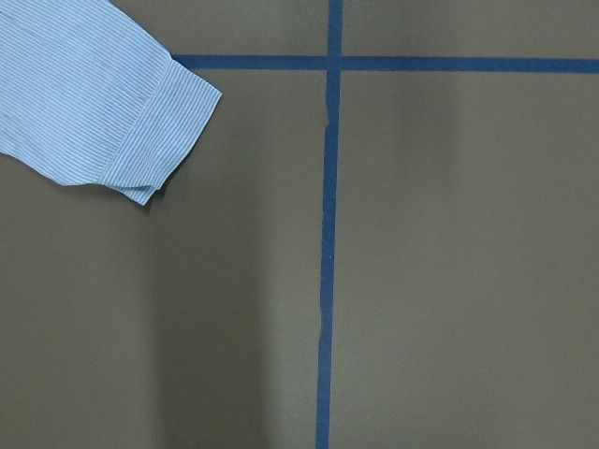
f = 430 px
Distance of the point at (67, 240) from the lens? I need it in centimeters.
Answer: 33.2 centimeters
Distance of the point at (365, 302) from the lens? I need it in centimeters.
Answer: 32.6 centimeters
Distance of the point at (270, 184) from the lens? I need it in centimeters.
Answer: 32.2 centimeters
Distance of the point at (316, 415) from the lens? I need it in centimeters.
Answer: 33.4 centimeters
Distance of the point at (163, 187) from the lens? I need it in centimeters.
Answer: 32.7 centimeters
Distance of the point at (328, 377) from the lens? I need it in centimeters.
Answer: 33.2 centimeters
